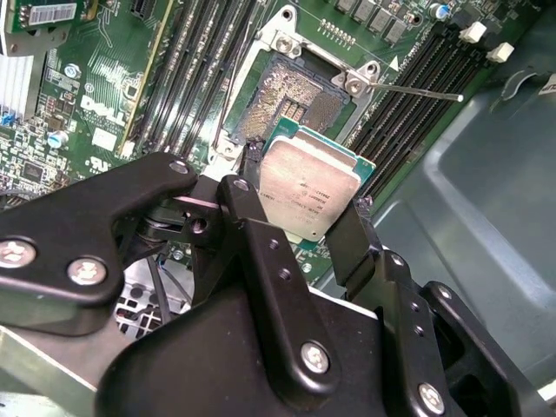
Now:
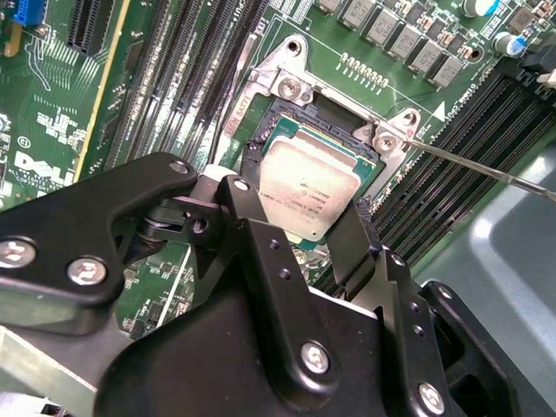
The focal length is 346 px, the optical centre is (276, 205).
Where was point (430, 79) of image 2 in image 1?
[385, 38]
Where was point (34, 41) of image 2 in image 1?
[103, 10]
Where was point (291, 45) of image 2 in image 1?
[285, 13]
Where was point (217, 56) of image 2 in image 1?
[233, 21]
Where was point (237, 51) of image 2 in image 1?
[247, 17]
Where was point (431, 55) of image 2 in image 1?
[383, 19]
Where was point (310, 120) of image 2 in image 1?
[299, 69]
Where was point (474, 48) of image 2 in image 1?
[415, 15]
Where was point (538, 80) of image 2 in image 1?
[459, 36]
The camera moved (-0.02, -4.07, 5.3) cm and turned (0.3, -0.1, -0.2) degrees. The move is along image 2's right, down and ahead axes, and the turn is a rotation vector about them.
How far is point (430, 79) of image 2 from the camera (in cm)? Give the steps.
In image 1: (385, 38)
Lens distortion: small
Corrected for the turn = (385, 38) rotated by (-0.3, 0.1, 0.2) degrees = (386, 41)
Disparity in x = 386 - 430 = -44 px
Pixels from centre = 386 - 276 = 110 px
Depth = (focal length * move right - pixels from centre * move ahead) / disparity = (346 * (-0.02) - 110 * 5.3) / (-44) = (-6.92 - 583) / (-44) = -589.92 / (-44) = 13.4 cm
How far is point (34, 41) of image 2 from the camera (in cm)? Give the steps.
In image 1: (103, 10)
Lens distortion: small
Corrected for the turn = (103, 10) rotated by (-0.3, 0.1, 0.2) degrees = (105, 12)
Disparity in x = 105 - 34 = 71 px
Pixels from centre = 105 - 276 = -171 px
Depth = (focal length * move right - pixels from centre * move ahead) / disparity = (346 * (-0.02) - (-171) * 5.3) / 71 = (-6.92 - (-906.3)) / 71 = 899.38 / 71 = 12.7 cm
